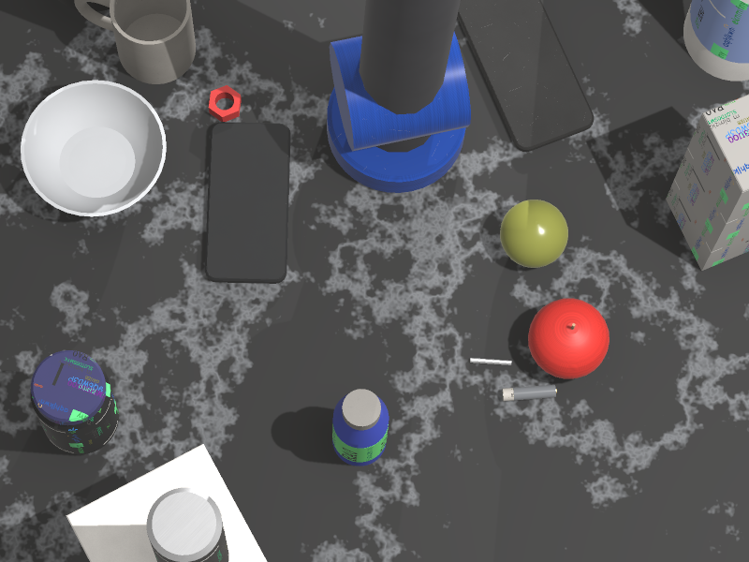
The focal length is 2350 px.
From the camera, how far is the jar at (74, 402)?
A) 6 ft B) 9 ft
Answer: A)
Give the depth of the phone at (248, 202) relative to the camera.
A) 11 ft B) 18 ft C) 6 ft D) 4 ft
Answer: C)
What's the depth to the ball at (534, 233)?
A) 10 ft B) 6 ft
Answer: B)
Tell me how far into the scene the spot at pixel (47, 423) sits, measured from the camera. Report lengths in feet. A rough figure will do.
Answer: 6 ft.
For this image, is the mug at (149, 36) less than 3 ft away from the camera?
A) No B) Yes
Answer: A)
What's the distance to the spot at pixel (56, 148) from the camera position?
A) 7 ft B) 1 ft C) 4 ft D) 2 ft
Answer: A)
What's the depth of the spot at pixel (430, 95) in this frame?
A) 6 ft B) 4 ft
Answer: A)
What's the z-distance of the spot at pixel (541, 33) from the camera?
A) 7 ft B) 11 ft
Answer: A)
